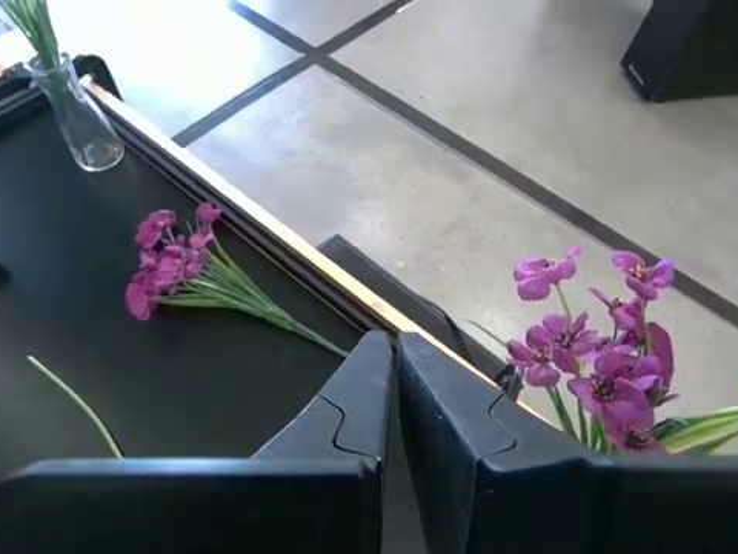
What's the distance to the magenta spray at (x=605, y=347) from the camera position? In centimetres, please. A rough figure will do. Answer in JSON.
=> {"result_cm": 26}
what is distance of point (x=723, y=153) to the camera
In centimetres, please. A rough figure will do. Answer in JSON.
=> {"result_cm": 192}
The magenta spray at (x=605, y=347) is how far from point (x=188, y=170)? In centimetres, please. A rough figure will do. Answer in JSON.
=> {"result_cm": 52}
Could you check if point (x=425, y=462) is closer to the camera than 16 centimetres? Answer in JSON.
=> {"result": true}
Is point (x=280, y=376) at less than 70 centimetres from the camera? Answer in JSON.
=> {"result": true}
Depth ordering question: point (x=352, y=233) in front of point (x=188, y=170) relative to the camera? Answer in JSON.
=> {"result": false}
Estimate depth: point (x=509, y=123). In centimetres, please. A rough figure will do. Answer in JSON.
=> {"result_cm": 195}
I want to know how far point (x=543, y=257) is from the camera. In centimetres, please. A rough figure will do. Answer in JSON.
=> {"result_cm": 163}
